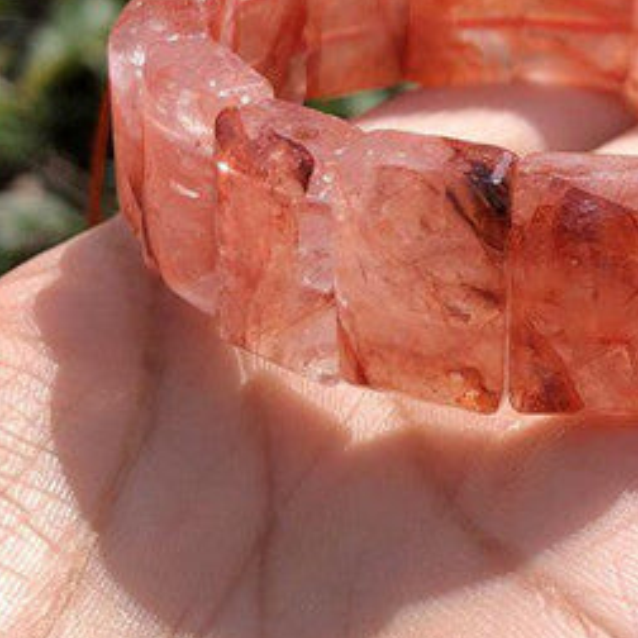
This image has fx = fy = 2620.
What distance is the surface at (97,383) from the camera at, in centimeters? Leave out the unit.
18.2
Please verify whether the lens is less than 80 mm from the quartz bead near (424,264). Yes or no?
no
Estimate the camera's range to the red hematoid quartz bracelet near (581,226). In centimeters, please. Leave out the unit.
17.7
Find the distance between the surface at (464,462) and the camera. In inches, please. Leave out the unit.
7.1
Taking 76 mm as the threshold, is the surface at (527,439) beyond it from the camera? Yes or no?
yes
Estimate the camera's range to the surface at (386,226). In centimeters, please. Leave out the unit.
18.0
